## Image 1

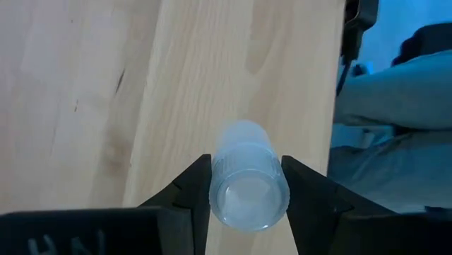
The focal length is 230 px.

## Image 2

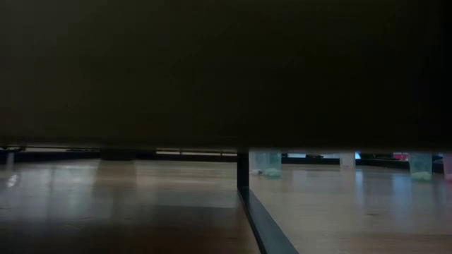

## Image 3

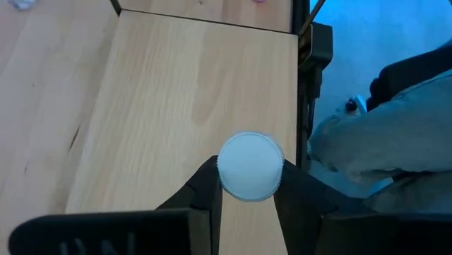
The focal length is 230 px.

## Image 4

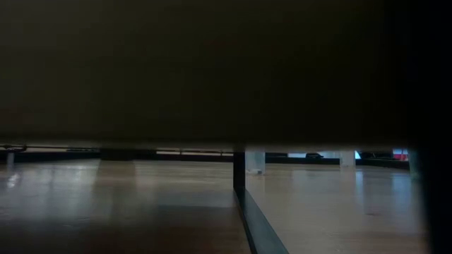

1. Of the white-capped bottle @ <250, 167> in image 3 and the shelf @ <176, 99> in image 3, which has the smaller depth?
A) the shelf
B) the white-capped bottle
B
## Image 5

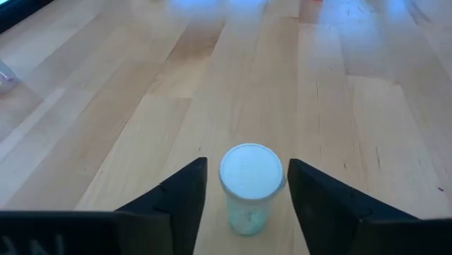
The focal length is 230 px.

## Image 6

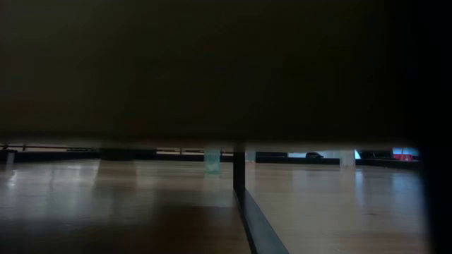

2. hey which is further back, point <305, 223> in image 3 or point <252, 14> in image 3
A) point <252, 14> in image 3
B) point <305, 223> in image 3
A
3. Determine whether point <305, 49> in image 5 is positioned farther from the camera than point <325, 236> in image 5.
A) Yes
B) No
A
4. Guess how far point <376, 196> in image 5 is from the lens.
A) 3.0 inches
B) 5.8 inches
B
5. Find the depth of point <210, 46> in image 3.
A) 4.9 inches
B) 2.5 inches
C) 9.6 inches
C
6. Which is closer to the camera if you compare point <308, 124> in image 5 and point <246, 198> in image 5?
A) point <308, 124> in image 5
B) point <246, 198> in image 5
B
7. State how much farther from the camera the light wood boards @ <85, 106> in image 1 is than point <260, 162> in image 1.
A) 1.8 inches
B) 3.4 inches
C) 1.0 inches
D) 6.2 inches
D
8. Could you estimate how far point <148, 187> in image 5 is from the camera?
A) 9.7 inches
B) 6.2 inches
B
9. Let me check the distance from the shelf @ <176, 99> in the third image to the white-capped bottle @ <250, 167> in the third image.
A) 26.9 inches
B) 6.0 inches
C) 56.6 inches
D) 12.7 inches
B
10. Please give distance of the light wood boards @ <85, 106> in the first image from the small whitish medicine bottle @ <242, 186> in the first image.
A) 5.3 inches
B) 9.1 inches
B
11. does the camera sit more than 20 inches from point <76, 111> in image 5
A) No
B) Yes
A
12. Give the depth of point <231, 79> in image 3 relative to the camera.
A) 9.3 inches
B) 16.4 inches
A
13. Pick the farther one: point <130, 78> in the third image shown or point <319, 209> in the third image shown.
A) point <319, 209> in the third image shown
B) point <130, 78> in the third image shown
B
